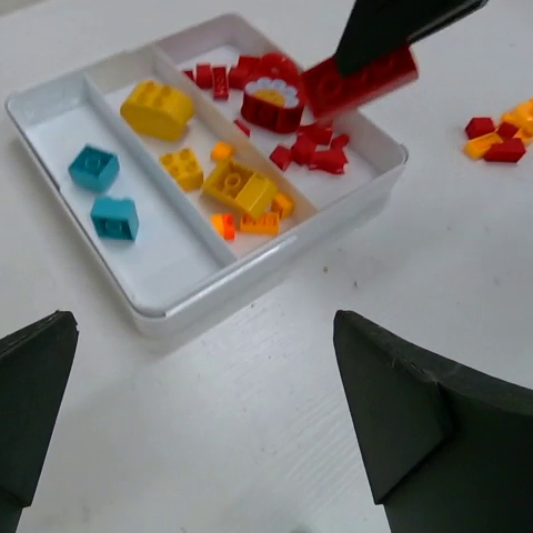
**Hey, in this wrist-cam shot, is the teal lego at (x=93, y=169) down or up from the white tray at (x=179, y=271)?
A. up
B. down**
A.

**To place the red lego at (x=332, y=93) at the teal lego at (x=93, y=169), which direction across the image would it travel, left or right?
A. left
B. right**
A.

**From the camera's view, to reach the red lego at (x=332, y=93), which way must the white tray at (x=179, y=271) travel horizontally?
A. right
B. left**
A.

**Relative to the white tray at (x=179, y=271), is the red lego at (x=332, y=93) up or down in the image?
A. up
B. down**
A.

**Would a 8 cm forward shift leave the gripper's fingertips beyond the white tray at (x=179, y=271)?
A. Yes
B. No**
B.

